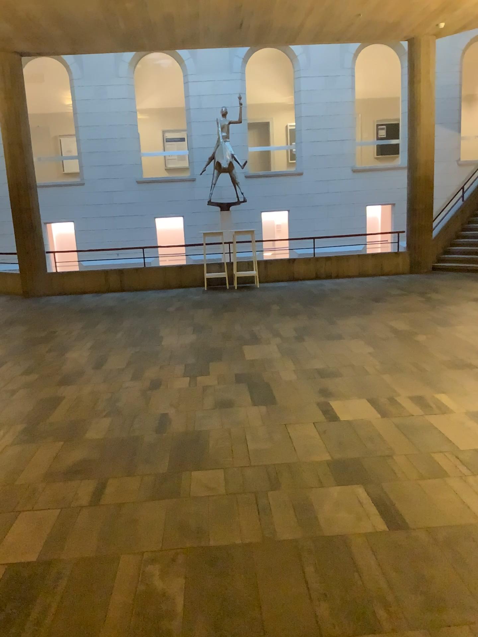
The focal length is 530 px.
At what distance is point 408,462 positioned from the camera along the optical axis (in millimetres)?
3162

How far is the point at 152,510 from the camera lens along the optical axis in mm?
2799

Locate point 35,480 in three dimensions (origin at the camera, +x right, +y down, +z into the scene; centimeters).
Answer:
(-122, 102, 318)

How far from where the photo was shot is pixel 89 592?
7.26ft

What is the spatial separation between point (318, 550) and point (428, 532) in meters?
0.54

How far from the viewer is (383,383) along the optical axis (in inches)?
181

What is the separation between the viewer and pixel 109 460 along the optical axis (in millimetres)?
3393

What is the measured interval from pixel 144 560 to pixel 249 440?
134 centimetres

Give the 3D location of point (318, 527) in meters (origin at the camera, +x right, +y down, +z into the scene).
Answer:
(0.39, 1.06, 2.58)

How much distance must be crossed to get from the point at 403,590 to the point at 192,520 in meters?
1.07

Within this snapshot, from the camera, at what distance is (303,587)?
2.18 m

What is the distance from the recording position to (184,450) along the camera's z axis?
3.50 m

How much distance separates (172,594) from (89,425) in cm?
201

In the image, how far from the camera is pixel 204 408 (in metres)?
4.25

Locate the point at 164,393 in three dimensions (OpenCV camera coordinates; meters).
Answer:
(-0.65, 0.72, 4.63)

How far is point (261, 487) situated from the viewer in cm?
298
